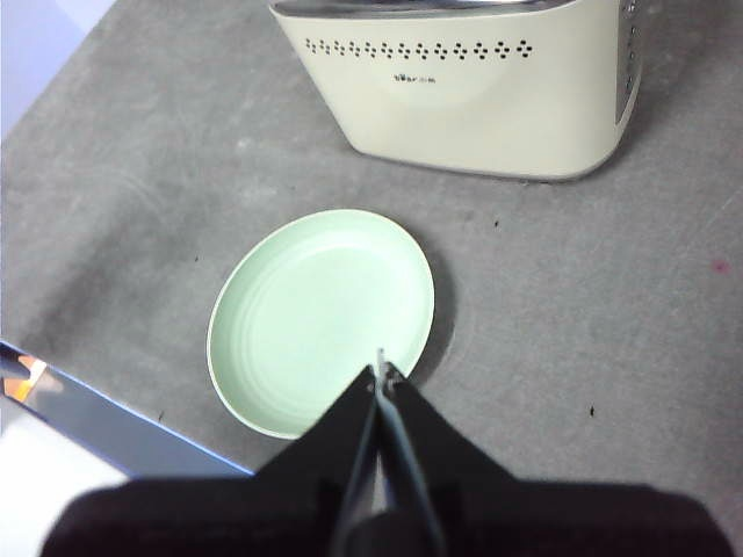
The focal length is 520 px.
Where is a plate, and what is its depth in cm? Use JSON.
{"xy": [333, 289], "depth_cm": 44.8}
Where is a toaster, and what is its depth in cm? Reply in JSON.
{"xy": [504, 87], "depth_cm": 34.2}
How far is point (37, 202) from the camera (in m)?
0.671
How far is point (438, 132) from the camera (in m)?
0.411
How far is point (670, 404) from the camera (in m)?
0.328
